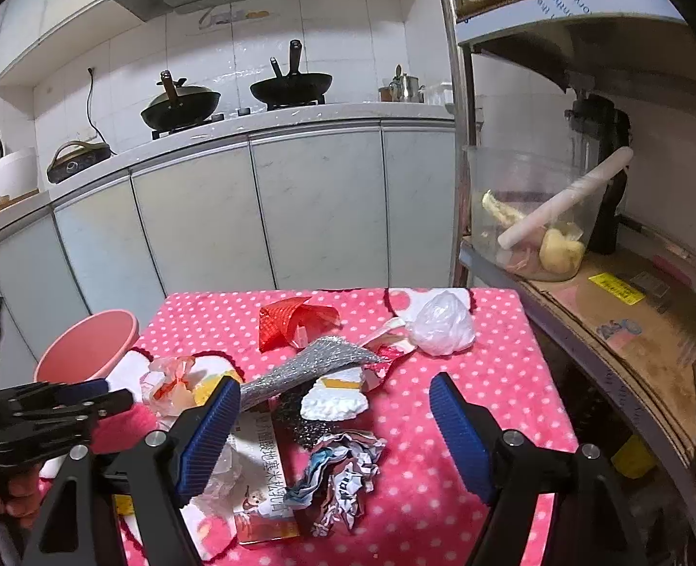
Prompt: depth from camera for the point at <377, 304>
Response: about 37.0 centimetres

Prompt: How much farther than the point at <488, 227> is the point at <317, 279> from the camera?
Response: about 55.4 centimetres

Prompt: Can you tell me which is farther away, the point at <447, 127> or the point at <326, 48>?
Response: the point at <326, 48>

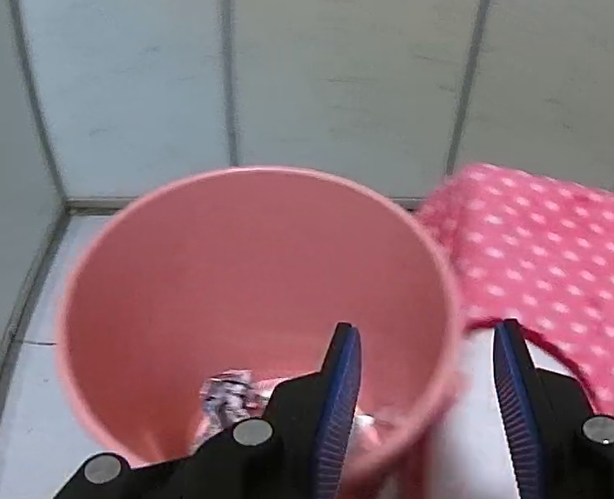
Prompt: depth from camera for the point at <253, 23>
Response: about 72.4 centimetres

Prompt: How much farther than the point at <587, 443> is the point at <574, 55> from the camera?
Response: about 66.0 centimetres

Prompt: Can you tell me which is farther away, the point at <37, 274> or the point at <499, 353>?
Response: the point at <37, 274>

